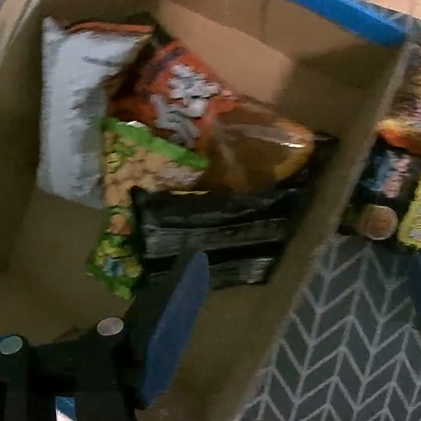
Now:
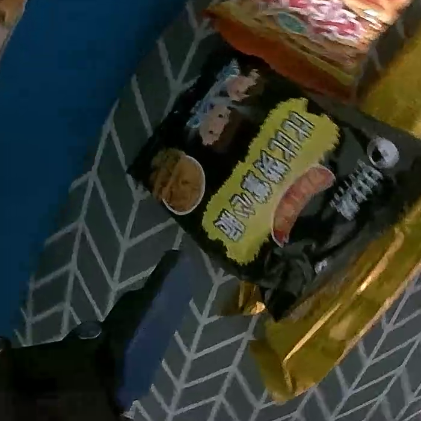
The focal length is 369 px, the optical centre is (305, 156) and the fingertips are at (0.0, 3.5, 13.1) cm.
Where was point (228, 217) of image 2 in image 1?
[414, 230]
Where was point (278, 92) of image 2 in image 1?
out of view
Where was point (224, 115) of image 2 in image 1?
[397, 180]
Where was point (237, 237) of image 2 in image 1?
out of view
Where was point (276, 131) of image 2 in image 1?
out of view
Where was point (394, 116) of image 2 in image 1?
out of view
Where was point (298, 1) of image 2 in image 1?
out of view
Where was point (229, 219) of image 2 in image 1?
[415, 231]
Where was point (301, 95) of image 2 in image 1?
out of view
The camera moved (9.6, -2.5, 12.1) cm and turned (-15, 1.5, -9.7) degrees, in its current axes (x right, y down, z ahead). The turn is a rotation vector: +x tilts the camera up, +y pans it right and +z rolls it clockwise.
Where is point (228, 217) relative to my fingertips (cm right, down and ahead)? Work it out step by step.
Match in image 1: (414, 230)
Lens distortion: small
Without the rotation = (414, 230) rotated by (15, -1.5, 9.7) degrees = (396, 149)
Shift in x = 396 − 228 = 168 px
Pixels from centre = 396 − 305 = 91 px
Depth = (focal length × move right − pixels from centre × move ahead) / shift = (369 × 9.6 − 91 × 12.1) / 168 = (3542.4 − 1101.1) / 168 = 2441.3 / 168 = 14.5 cm
Right of the camera = (x − centre x) × depth / focal length = (228 − 305) × 14.5 / 369 = -3.0 cm
Down from the camera = (y − centre y) × depth / focal length = (217 − 156) × 14.5 / 369 = 2.4 cm
From the fingertips = (right, down, depth) − fingertips = (-3.0, 2.4, 14.5) − (0.0, 3.5, 13.1) = (-3.0, -1.1, 1.4) cm
Is that point where the fingertips would close? no
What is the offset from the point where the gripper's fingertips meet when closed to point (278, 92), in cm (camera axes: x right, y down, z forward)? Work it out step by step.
Match in image 1: out of view, so can't triangulate
Depth by eye ≈ 14.0 cm
Right of the camera = (x − centre x) × depth / focal length = (278 − 305) × 14.0 / 369 = -1.0 cm
Down from the camera = (y − centre y) × depth / focal length = (92 − 156) × 14.0 / 369 = -2.4 cm
From the fingertips = (right, down, depth) − fingertips = (-1.0, -2.4, 14.0) − (0.0, 3.5, 13.1) = (-1.0, -5.9, 0.9) cm
Is that point where the fingertips would close? no
